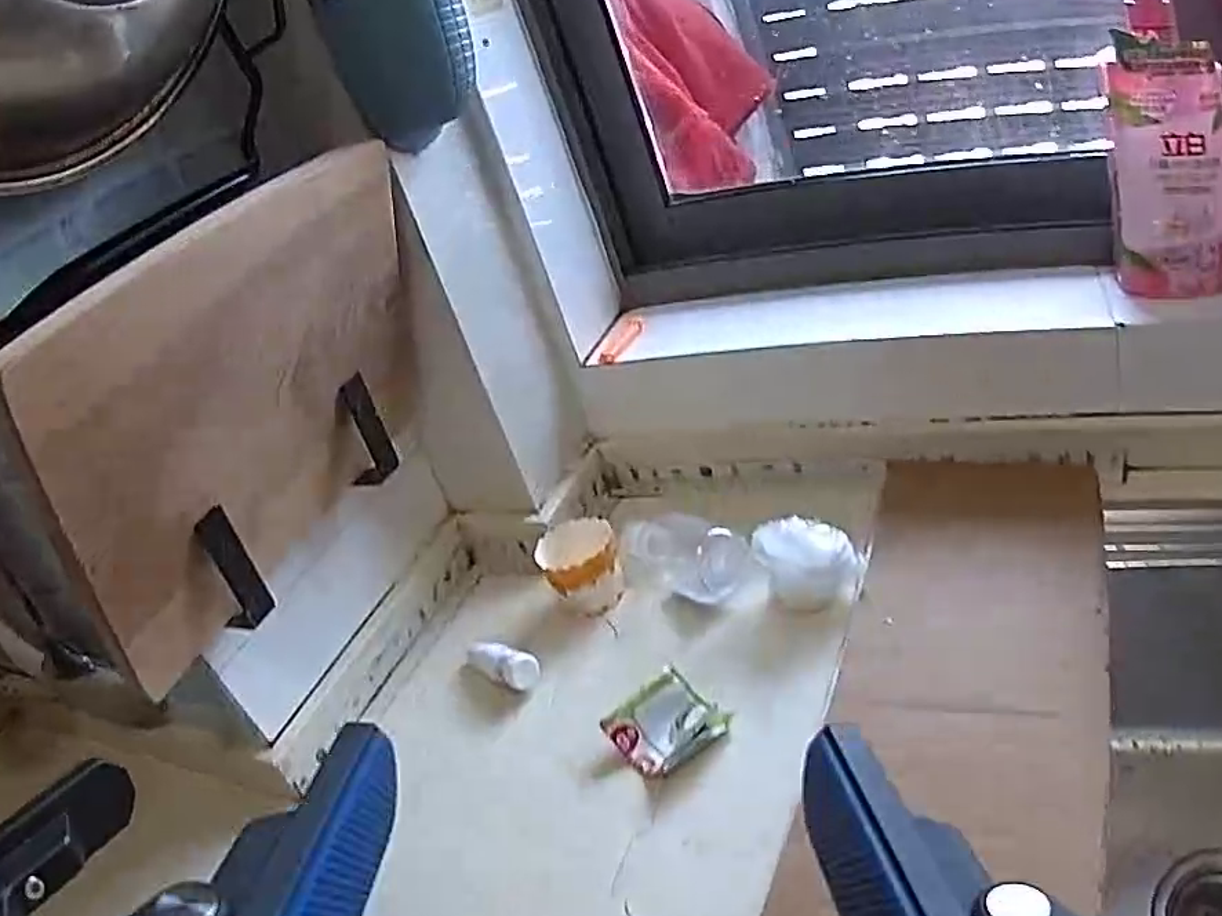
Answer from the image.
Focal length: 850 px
Operator: Approaching the yellow paper cup at (581, 563) to sweep it apart from the white crumpled wad at (808, 556): come at it from the left or right, in camera terms?
1. right 2. left
Robot: 1
Operator: Seen from the camera, does reaching the white crumpled wad at (808, 556) from its right put the hand between the yellow paper cup at (581, 563) and the white crumpled wad at (808, 556)?
1. yes 2. no
Robot: 2
